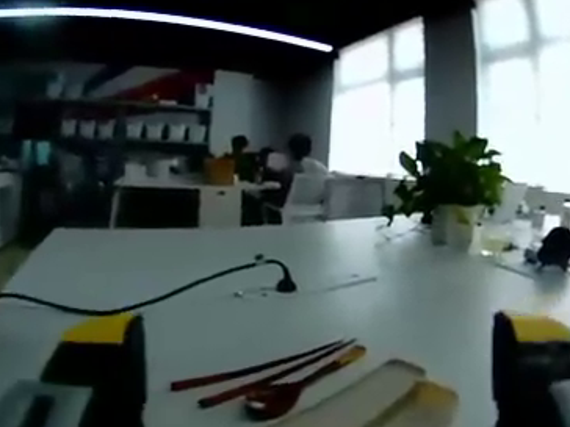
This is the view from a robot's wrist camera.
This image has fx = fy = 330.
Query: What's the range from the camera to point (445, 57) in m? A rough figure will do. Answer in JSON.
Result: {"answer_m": 2.6}
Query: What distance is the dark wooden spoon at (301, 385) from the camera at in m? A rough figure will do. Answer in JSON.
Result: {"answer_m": 0.3}
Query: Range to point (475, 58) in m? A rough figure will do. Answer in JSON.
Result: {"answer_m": 2.3}
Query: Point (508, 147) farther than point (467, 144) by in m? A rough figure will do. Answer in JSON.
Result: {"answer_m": 1.3}
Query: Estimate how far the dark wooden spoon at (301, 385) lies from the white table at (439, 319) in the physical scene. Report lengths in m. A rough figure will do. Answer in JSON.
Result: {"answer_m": 0.3}
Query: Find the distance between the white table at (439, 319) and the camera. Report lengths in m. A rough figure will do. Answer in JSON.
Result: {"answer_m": 0.5}
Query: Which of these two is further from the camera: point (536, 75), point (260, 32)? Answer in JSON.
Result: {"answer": "point (260, 32)"}
